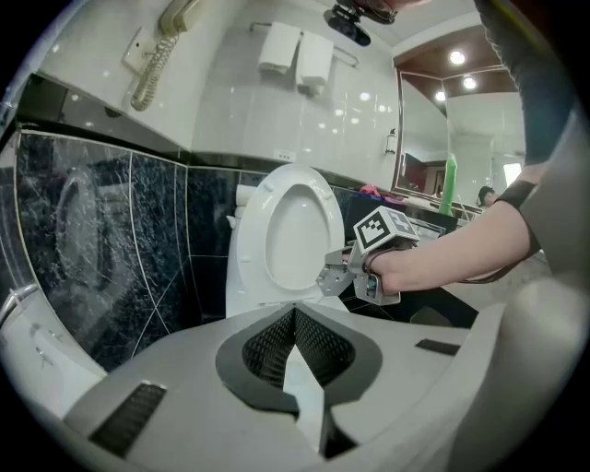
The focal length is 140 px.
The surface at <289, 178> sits 39.3 centimeters from the camera.
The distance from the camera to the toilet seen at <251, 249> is 36.5 centimeters.
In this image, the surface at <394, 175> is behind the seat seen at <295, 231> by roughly 32.8 centimeters.
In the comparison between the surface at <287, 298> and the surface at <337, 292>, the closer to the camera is the surface at <337, 292>.
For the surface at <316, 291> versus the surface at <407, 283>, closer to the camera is the surface at <407, 283>.
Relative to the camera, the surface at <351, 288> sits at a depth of 98.6 centimeters.
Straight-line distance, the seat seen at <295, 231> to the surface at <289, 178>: 16.9 centimeters.
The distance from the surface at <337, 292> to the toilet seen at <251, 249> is 24.7 centimeters.
